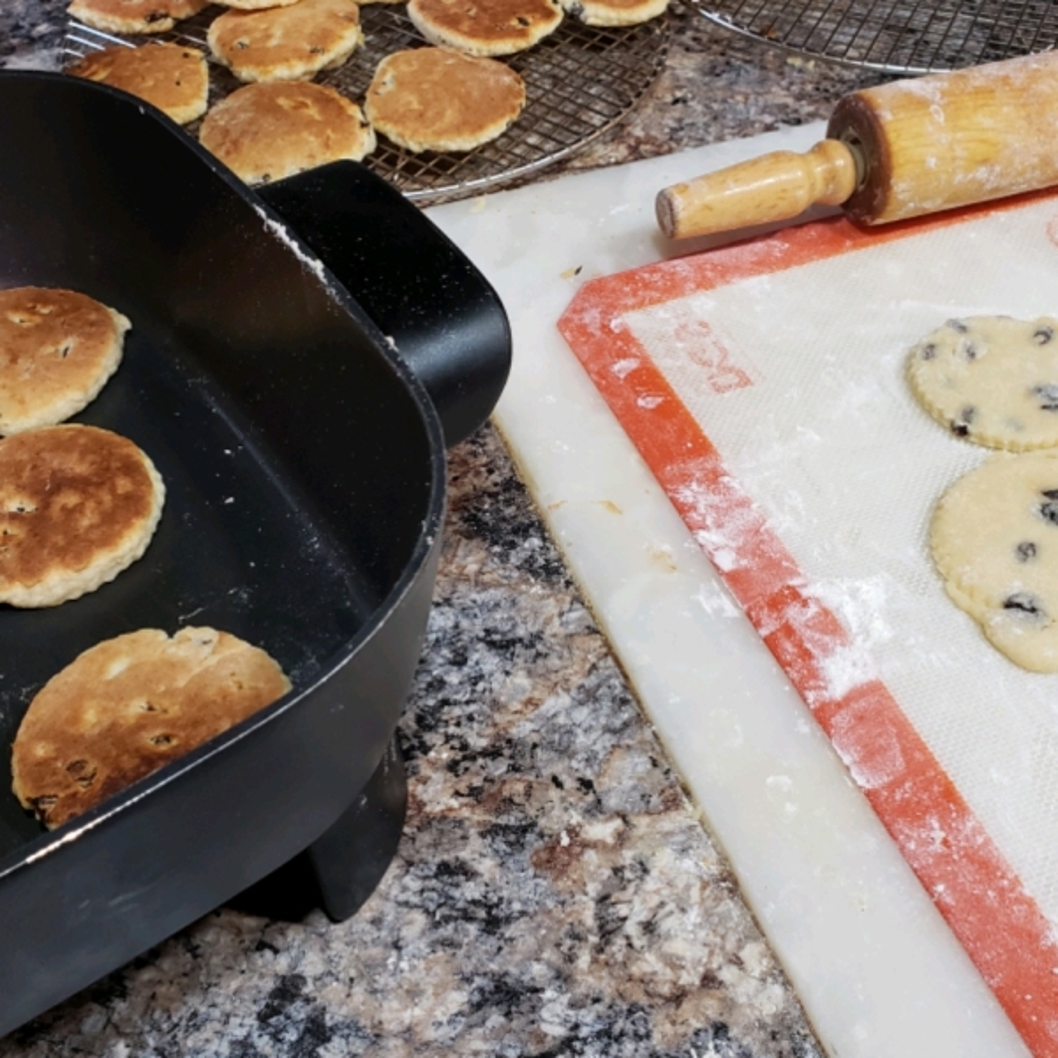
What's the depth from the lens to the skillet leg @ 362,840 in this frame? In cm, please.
Depth: 47.6 centimeters.

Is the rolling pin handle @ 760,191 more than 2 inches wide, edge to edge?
no

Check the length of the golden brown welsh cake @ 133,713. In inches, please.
It's about 3.1 inches long.

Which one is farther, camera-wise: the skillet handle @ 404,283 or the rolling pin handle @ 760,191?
The rolling pin handle sits farther back.

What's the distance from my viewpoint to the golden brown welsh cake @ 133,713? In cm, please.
About 48.1 centimeters from the camera.

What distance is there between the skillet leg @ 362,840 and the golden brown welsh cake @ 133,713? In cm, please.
Around 7.3 centimeters, point to point.

